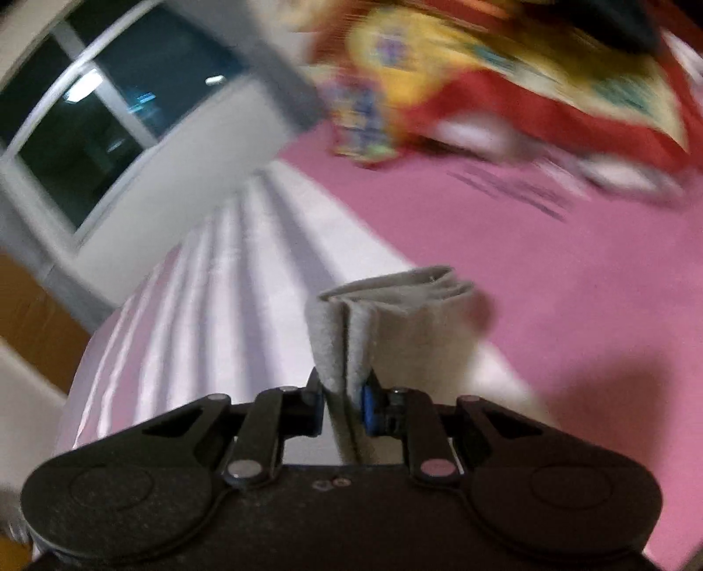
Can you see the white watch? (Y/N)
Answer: N
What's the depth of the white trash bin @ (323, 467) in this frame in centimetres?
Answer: No white trash bin in this image
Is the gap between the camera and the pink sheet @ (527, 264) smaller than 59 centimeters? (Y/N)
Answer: Y
